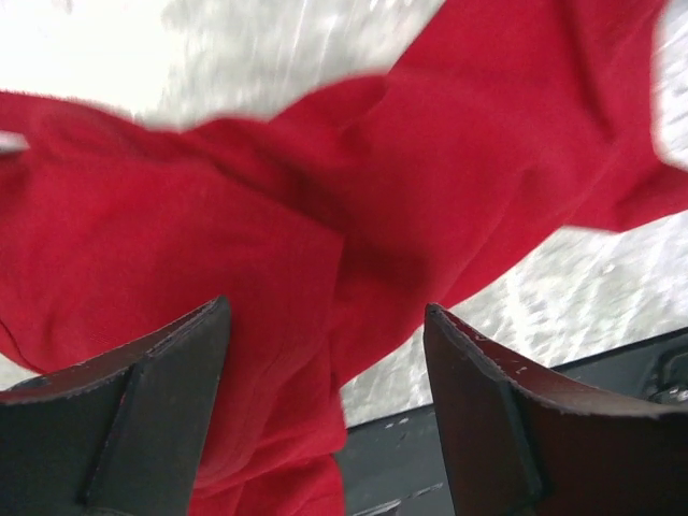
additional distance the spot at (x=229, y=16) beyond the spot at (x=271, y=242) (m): 0.028
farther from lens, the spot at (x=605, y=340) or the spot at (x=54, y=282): spot at (x=605, y=340)
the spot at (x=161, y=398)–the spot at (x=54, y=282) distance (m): 0.104
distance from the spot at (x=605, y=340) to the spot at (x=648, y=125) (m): 0.168
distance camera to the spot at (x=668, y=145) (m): 0.311
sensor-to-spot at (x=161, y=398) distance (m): 0.095
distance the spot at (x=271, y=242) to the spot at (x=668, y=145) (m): 0.317
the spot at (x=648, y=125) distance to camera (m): 0.292
